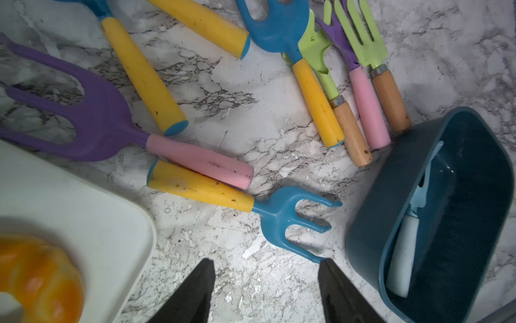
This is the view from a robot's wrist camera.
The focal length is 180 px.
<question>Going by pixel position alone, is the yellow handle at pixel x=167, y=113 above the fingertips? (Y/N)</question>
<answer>Y.</answer>
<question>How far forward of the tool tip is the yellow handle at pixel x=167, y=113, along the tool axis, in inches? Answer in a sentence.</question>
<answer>The gripper's remaining advance to be level with the yellow handle at pixel x=167, y=113 is 4.0 in.</answer>
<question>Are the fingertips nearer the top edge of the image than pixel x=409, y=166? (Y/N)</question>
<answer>N.</answer>
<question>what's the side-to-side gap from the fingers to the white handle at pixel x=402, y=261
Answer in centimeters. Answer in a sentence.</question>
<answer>The left-right offset of the white handle at pixel x=402, y=261 with respect to the end effector is 18.6 cm to the right.</answer>
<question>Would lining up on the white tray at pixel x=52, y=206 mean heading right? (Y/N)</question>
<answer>N.</answer>
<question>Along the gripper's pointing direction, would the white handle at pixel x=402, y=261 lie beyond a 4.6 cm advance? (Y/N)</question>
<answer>Y.</answer>
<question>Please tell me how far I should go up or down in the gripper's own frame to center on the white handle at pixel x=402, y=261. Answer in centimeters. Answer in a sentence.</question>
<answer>The up/down offset of the white handle at pixel x=402, y=261 from the tool axis, in the tool frame, is 13.0 cm down.</answer>
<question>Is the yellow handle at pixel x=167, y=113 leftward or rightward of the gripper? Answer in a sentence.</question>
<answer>Relative to my fingers, the yellow handle at pixel x=167, y=113 is on my left.</answer>
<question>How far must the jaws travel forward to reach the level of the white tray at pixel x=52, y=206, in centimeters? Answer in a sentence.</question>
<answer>The forward offset of the white tray at pixel x=52, y=206 from the gripper's fingertips along the approach axis is 6.1 cm.</answer>
